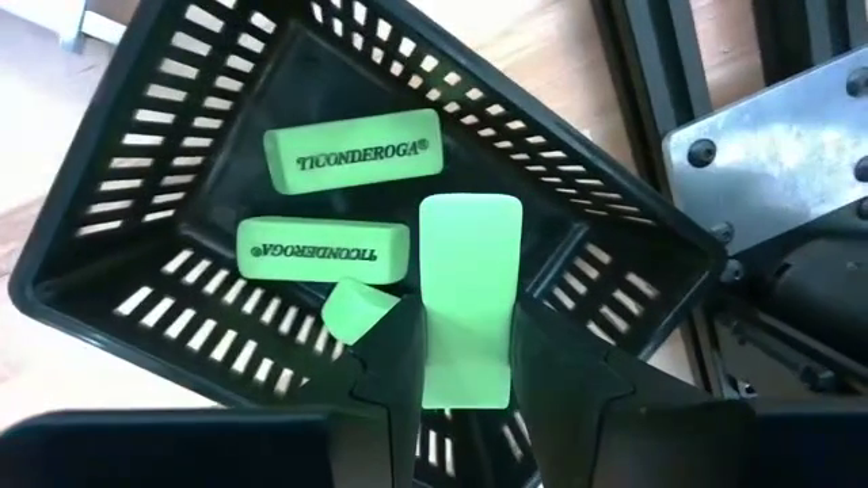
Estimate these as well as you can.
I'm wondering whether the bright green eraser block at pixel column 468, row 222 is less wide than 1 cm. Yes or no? no
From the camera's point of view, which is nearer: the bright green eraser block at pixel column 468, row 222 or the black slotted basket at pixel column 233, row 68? bright green eraser block
